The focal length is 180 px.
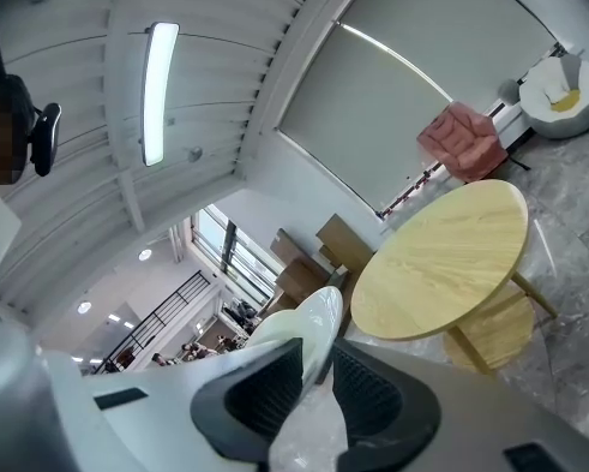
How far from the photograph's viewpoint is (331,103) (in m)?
1.969

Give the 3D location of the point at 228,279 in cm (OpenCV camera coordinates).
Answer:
(-231.8, 146.5, 611.9)

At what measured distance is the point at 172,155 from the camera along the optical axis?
1.828 metres

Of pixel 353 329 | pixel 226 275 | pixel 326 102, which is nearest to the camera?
pixel 353 329

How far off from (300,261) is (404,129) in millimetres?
2415

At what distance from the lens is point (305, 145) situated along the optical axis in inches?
96.84

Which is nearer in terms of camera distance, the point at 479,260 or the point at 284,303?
the point at 479,260

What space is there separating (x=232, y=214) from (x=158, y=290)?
477.0 cm

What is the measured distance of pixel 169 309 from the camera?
578.2 cm

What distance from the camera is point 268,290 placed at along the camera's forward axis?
17.902ft

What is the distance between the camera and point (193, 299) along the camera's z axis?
624.8 cm

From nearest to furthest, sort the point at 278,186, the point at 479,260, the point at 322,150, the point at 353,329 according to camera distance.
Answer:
the point at 479,260, the point at 353,329, the point at 322,150, the point at 278,186

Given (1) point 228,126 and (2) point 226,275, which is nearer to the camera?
(1) point 228,126

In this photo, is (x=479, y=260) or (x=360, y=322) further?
(x=360, y=322)

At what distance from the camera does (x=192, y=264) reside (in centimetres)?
679.5

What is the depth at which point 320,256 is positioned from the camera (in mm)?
3113

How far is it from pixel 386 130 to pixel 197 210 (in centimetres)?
273.8

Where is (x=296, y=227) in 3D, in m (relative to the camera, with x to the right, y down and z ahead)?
(0.039, -0.146, 3.106)

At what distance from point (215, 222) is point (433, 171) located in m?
5.111

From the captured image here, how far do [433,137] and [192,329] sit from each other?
348.19 inches

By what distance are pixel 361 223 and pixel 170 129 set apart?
8.268 ft

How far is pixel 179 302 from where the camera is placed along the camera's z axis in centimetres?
602.6

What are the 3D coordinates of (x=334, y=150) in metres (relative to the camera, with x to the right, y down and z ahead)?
(0.497, -1.131, 2.264)
